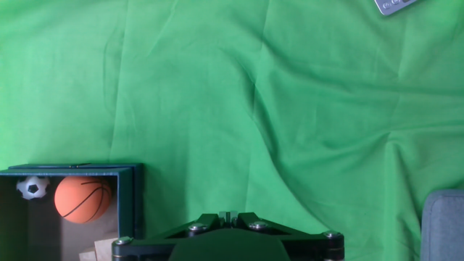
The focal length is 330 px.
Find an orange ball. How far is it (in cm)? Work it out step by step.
Location: (83, 194)
Endpoints: (83, 176), (83, 222)
Size in pixels = 222 − 176 = 46 px
Physical size ≈ 5.0 cm
Distance from the camera = focal length × physical size ÷ size in pixels = 330 × 5.0 ÷ 46 = 35.9 cm
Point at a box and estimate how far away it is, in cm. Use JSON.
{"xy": [40, 238], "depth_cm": 41.9}
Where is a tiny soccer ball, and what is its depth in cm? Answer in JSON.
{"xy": [32, 185], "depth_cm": 37.7}
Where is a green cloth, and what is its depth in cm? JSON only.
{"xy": [280, 102], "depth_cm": 42.5}
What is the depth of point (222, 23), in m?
0.426
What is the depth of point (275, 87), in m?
0.425
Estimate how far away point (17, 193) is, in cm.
38.8
